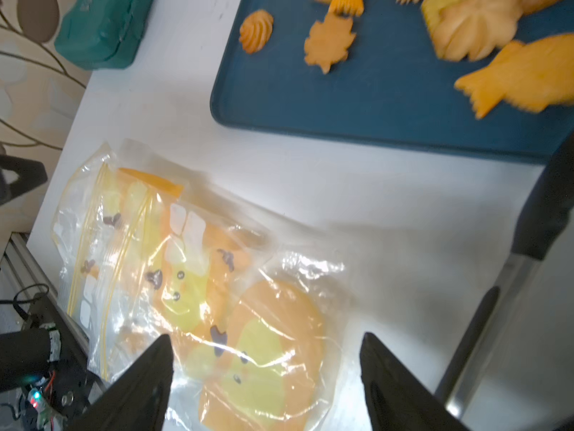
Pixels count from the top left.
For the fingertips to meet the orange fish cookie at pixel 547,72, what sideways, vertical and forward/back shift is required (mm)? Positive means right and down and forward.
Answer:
(160, -93, 93)
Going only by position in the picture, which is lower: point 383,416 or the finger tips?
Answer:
point 383,416
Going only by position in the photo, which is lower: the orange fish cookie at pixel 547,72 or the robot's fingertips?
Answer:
the robot's fingertips
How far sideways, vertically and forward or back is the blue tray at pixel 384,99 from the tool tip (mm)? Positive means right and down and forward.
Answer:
(92, -77, 139)
